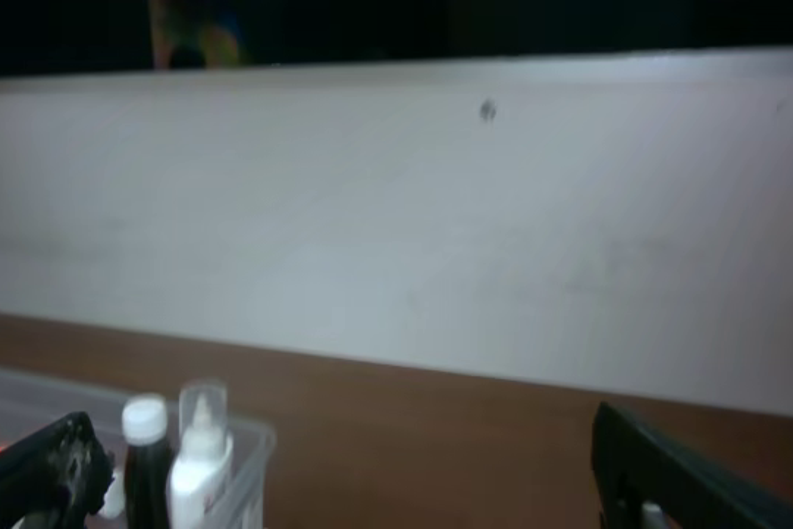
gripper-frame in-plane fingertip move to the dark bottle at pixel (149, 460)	12.8 cm left and 20.0 cm down.
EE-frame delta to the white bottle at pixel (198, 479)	8.2 cm left, 18.1 cm down and 14.6 cm forward.
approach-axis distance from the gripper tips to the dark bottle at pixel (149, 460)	17.8 cm.
